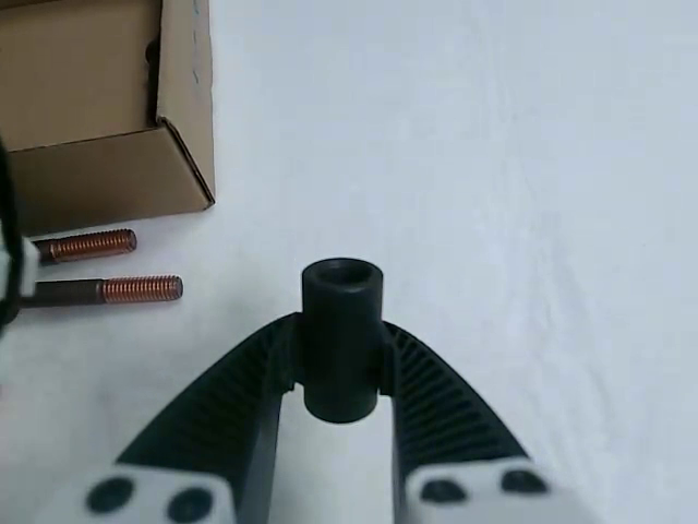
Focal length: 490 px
**Question:** Determine whether point [465, 119] or the black sleeve at [340, 311] is closer to the camera.
**Answer:** That's the black sleeve at [340, 311].

**Question:** From this vantage point, how far off is point [187, 197]? Round it.
**Answer:** 0.19 meters, roughly.

**Question:** What depth does the camera see point [396, 96] at? Round it.
**Answer:** It's 0.22 meters away.

**Question:** Quick check: how far is point [29, 234] from the black sleeve at [340, 311]? Round it.
**Answer:** 0.17 meters or so.

